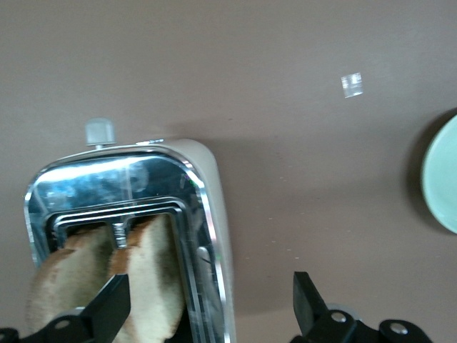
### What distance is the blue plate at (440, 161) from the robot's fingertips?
approximately 39.5 cm

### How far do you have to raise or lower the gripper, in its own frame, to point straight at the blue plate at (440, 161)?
up by 6.1 cm

